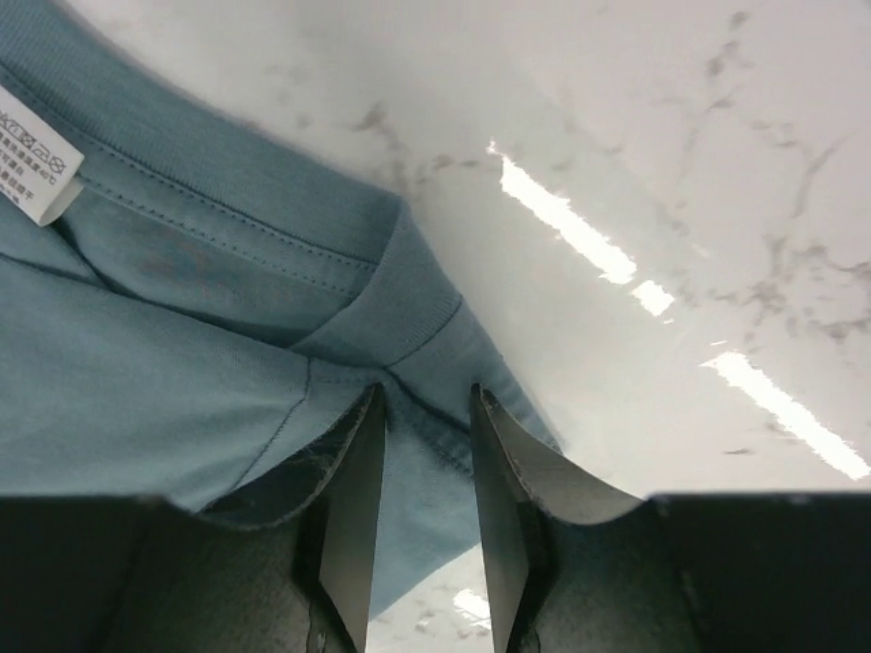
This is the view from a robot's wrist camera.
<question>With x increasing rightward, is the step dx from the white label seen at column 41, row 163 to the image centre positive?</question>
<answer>yes</answer>
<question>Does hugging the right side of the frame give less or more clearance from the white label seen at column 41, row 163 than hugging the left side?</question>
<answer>more</answer>
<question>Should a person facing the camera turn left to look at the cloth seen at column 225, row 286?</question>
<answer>no</answer>
